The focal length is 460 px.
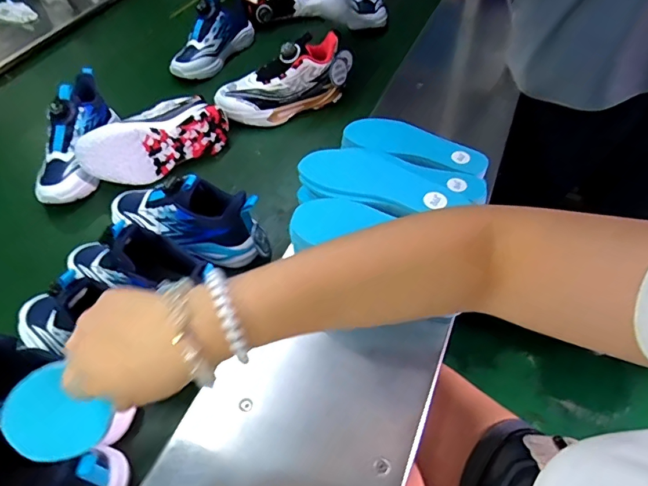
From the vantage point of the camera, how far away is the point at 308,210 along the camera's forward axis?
53.9 cm

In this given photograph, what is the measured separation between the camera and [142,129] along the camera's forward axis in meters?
0.710

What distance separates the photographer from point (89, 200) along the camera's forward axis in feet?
2.452

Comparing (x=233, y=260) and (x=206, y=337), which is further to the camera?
(x=233, y=260)

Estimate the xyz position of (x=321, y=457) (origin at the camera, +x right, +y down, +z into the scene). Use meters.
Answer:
(-0.004, 0.324, 0.700)

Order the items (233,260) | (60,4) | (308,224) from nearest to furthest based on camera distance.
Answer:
(308,224), (233,260), (60,4)

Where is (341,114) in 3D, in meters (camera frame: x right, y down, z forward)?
(0.033, -0.241, 0.869)

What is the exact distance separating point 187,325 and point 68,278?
0.258m

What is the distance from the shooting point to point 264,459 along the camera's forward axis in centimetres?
70.7

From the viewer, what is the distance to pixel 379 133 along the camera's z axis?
0.708 meters

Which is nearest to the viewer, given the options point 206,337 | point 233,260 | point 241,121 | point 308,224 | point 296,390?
point 206,337

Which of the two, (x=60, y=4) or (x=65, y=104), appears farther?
(x=60, y=4)

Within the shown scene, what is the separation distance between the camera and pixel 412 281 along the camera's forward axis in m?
0.327

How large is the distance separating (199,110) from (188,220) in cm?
23.4

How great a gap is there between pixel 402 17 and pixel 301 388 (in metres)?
1.134

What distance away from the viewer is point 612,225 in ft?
0.941

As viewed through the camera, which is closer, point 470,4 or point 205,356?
point 205,356

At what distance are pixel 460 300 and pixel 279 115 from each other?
598 mm

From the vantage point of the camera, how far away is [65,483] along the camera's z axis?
1.346 feet

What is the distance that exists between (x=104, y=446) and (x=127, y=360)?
0.251 m

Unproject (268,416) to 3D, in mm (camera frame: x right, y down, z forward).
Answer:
(-85, 264, 708)

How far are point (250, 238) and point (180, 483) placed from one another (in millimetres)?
389

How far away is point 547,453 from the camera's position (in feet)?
1.831
